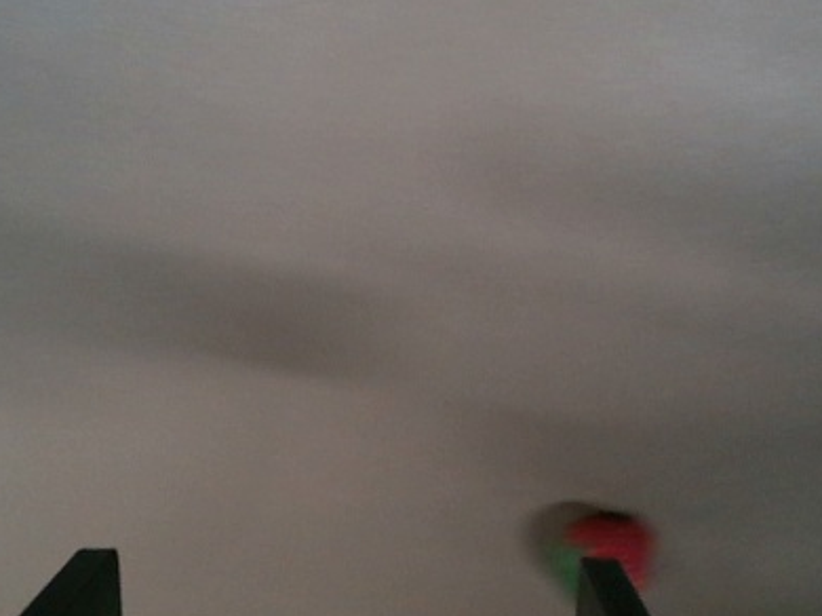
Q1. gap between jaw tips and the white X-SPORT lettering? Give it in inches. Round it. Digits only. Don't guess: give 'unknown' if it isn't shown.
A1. unknown

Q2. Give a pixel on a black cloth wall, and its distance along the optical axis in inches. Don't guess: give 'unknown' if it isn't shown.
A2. unknown

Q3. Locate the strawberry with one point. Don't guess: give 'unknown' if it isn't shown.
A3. (603,541)

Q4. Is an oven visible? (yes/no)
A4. No

